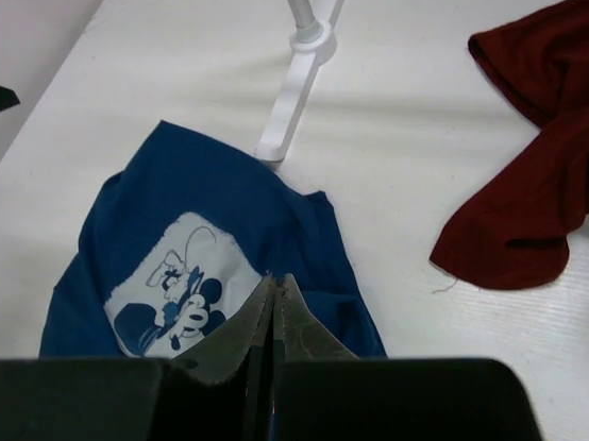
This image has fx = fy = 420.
deeper of the spot at (86, 27) and the spot at (562, 23):
the spot at (86, 27)
the spot at (248, 192) vs the spot at (11, 339) closest:
the spot at (248, 192)
the spot at (181, 303) camera range:
42.1 cm
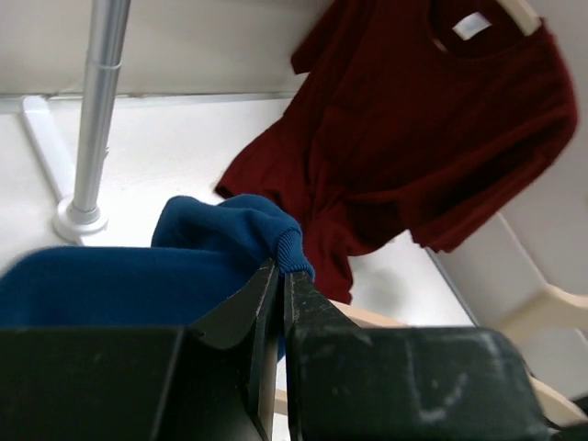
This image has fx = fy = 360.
deeper of the spot at (189, 317) and the spot at (312, 291):
the spot at (189, 317)
the spot at (543, 186) vs the spot at (291, 231) closest:
the spot at (291, 231)
the spot at (268, 301) camera range:
9.9 cm
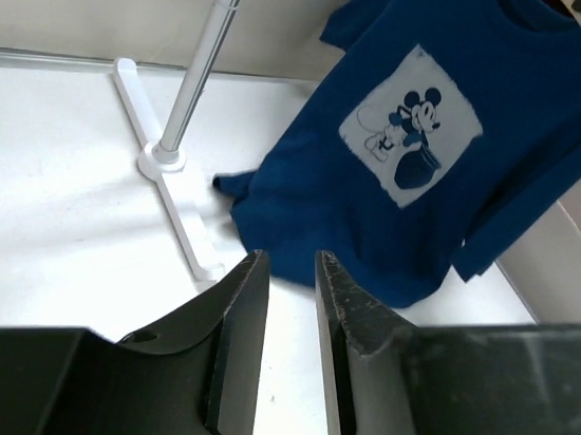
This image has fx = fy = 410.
deeper of the spot at (442, 347) and the spot at (360, 19):
the spot at (360, 19)
the spot at (122, 72) vs the spot at (209, 375) closest:
the spot at (209, 375)
the spot at (60, 322) camera range:
41.6 cm
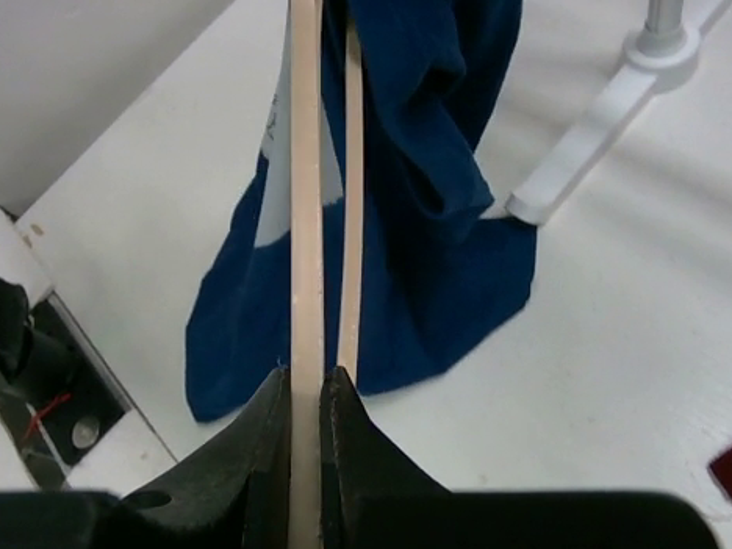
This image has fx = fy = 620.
deeper of the spot at (501, 129) and the spot at (468, 482):
the spot at (501, 129)
the spot at (599, 540) vs the spot at (307, 135) closest:
the spot at (599, 540)
the spot at (202, 205) camera range:
64.2 cm
